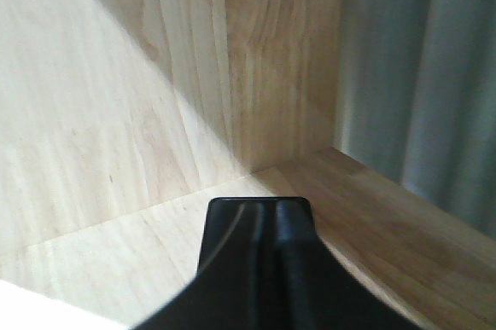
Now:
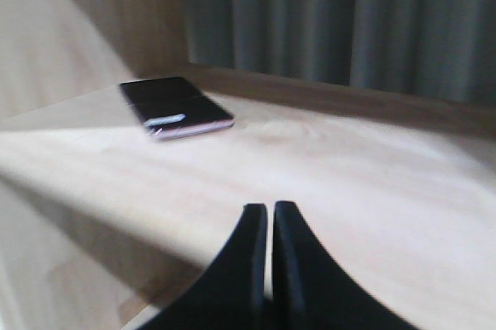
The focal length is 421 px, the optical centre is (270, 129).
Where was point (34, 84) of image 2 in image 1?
[88, 195]
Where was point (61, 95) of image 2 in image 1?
[130, 205]
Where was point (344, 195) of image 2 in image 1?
out of view
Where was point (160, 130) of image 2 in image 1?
out of view
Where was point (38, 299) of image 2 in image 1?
out of view
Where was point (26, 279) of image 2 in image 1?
out of view
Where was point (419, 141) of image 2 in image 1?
out of view
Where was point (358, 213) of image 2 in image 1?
out of view
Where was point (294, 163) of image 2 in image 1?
out of view
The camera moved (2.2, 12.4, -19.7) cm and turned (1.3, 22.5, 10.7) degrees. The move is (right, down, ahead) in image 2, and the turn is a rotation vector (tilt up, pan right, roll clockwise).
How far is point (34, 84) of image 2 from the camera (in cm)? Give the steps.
In image 1: (88, 195)
Lens distortion: small
Corrected for the turn = (88, 195) rotated by (-1.3, -22.5, -10.7) degrees = (-140, 289)
Disparity in y = 289 - 84 = 205 px
Pixels from centre = 289 - 129 = 160 px
Depth = (focal length · move down - pixels from centre · move ahead) / disparity = (421 · 12.4 - 160 · (-19.7)) / 205 = (5220.4 - (-3152)) / 205 = 8372.4 / 205 = 40.8 cm
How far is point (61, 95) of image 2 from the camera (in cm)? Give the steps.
In image 1: (130, 205)
Lens distortion: small
Corrected for the turn = (130, 205) rotated by (-1.3, -22.5, -10.7) degrees = (-71, 284)
Disparity in y = 284 - 95 = 189 px
Pixels from centre = 284 - 129 = 155 px
Depth = (focal length · move down - pixels from centre · move ahead) / disparity = (421 · 12.4 - 155 · (-19.7)) / 189 = (5220.4 - (-3053.5)) / 189 = 8273.9 / 189 = 43.8 cm
